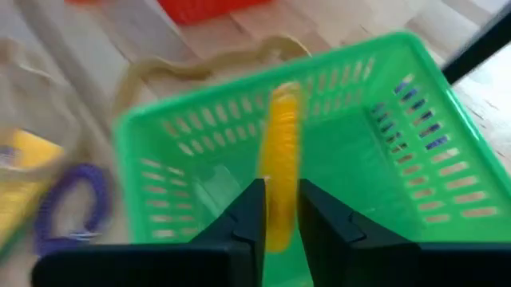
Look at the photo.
how far till the fingertips are even with the green basket seen at x=375, y=172
Measure in mm. Use a full sentence.
The green basket seen at x=375, y=172 lies ahead of the gripper tips, along the gripper axis, by 49 mm.
Say whether the arm needs to shift left or right to align with the green basket seen at x=375, y=172. Use a full sentence.
The lateral correction needed for the green basket seen at x=375, y=172 is to the right.
